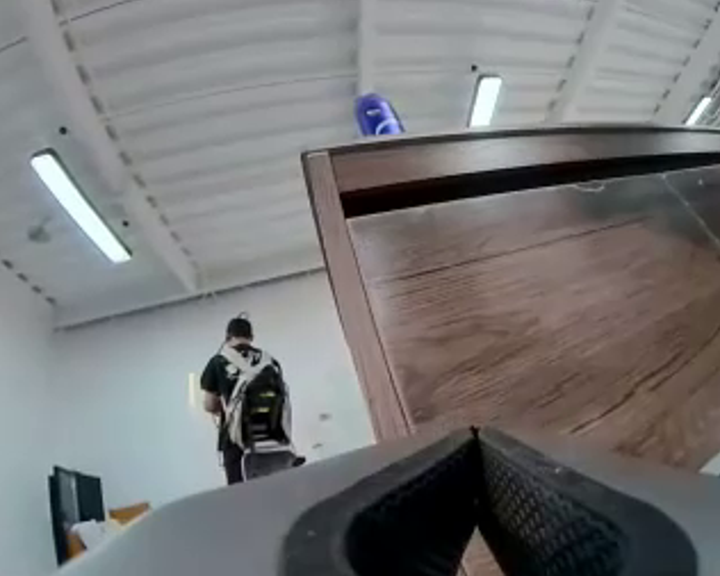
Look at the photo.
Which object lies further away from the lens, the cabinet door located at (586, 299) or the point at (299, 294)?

point at (299, 294)

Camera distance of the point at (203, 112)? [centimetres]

243.9

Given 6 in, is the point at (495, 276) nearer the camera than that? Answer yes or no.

no

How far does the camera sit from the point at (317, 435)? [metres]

3.280

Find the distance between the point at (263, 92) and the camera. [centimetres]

239.5

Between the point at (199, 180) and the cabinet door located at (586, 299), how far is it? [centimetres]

329.8

